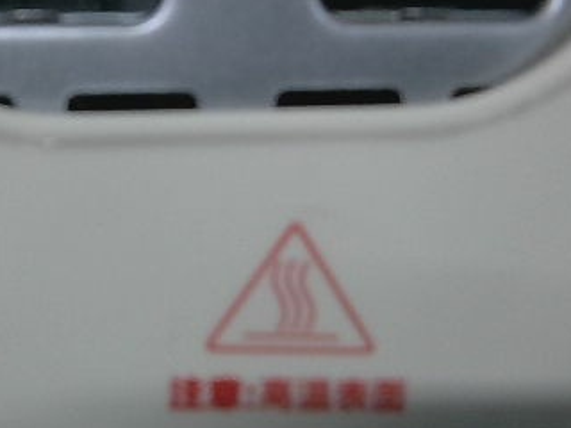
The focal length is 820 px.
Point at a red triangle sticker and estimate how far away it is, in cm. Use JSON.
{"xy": [289, 295], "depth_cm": 8.8}
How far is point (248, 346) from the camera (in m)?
0.088
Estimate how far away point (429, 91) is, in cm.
9.0
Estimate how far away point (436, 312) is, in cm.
8.9
